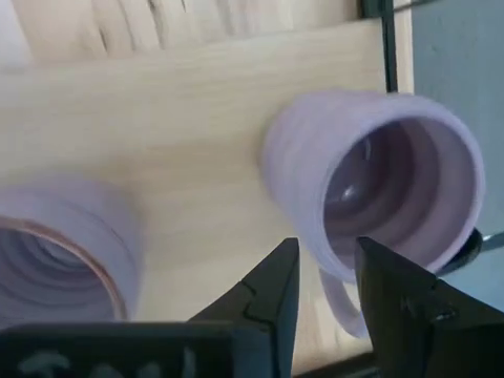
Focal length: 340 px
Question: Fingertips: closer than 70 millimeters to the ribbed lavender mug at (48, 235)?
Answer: No.

